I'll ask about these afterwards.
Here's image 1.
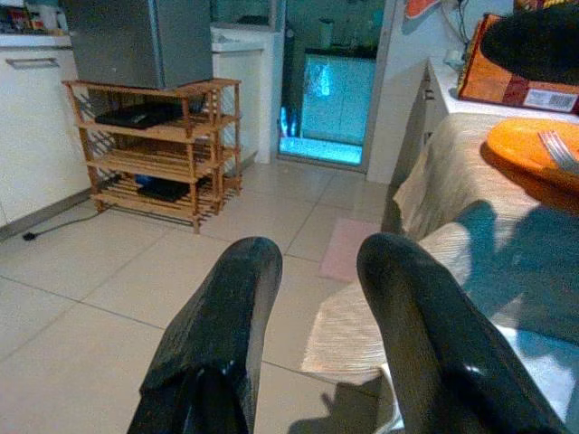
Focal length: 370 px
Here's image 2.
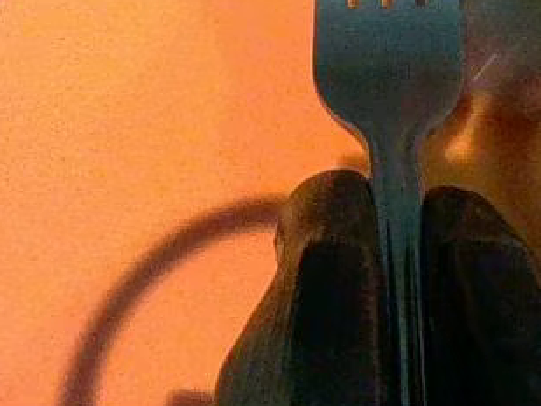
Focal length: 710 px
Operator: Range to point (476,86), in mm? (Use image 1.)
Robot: About 612 mm.
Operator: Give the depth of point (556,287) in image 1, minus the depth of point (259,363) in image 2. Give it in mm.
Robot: 177 mm.
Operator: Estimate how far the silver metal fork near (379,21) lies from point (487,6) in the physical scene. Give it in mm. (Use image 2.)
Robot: About 22 mm.
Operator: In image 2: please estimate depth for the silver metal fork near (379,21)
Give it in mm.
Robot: About 109 mm.
